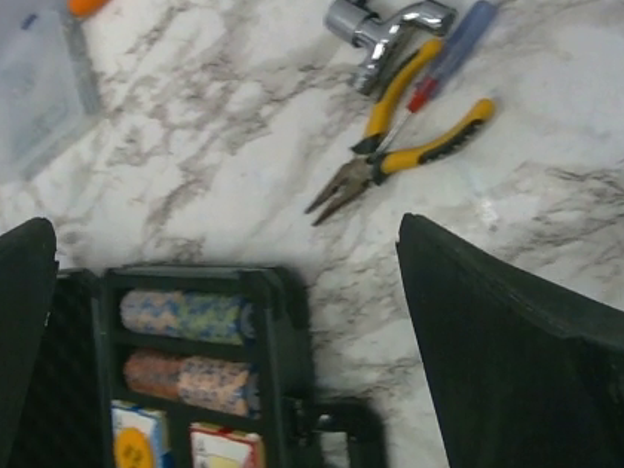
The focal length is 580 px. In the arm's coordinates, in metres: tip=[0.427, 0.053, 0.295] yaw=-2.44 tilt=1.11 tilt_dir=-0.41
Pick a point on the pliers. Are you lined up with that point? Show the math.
Pliers: pixel (372, 164)
Spot straight below the gripper: (547, 202)
Error right in the image ≈ -0.110 m
Error up in the image ≈ 0.028 m
Image right, in the arm's axes = (cos(yaw), sin(yaw)) = (cos(-2.44), sin(-2.44)) = (-0.764, -0.645)
Image up, in the arm's axes = (-sin(yaw), cos(yaw)) = (0.645, -0.764)
Move = error right * image right + error up * image up = -0.110 * (-0.764, -0.645) + 0.028 * (0.645, -0.764) = (0.102, 0.050) m
Target = tip + move = (0.427, 0.053) + (0.102, 0.050) = (0.529, 0.103) m
Distance to move = sqrt(0.102^2 + 0.050^2) = 0.114 m
Lined up (within 0.02 m)? 0.114 >= 0.02, so no
